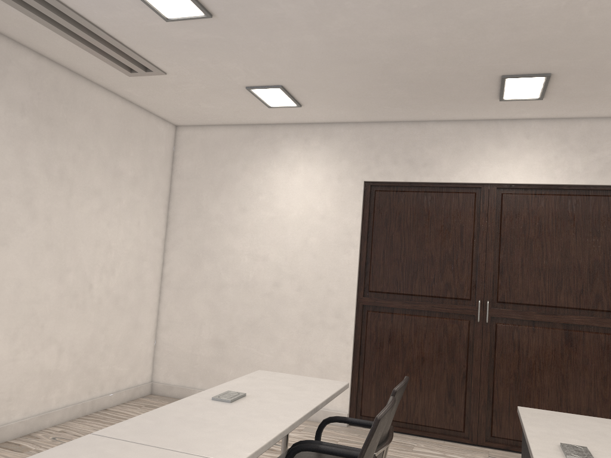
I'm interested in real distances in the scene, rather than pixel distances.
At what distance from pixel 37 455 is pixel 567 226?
4.36 metres

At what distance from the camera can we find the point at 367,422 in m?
2.78

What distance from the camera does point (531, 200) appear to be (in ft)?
15.5

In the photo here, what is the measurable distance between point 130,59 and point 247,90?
96 centimetres

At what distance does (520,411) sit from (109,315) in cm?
373

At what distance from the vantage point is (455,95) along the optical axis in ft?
14.1

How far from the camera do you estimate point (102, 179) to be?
4.82 m

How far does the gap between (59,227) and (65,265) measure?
33 cm

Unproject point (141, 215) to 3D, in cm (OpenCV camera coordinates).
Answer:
(-167, -14, 537)

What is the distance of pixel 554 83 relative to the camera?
3.89 m

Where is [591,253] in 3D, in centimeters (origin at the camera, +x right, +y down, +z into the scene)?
(244, 21, 453)

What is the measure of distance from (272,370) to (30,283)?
2.36 metres

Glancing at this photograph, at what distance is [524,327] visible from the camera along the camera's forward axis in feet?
15.2

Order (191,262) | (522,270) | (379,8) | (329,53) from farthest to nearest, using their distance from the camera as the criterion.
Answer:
1. (191,262)
2. (522,270)
3. (329,53)
4. (379,8)

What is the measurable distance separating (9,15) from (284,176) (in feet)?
9.04

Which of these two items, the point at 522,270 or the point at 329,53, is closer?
the point at 329,53

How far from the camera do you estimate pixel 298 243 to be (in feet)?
17.4

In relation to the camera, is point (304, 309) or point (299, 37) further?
point (304, 309)

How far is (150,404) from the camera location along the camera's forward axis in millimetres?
5234

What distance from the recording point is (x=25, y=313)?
4.06 meters

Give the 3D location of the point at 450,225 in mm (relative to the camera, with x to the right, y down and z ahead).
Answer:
(1350, -33, 4916)

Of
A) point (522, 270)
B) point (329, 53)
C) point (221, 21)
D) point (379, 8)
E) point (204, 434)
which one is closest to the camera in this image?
point (204, 434)

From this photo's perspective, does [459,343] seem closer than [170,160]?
Yes
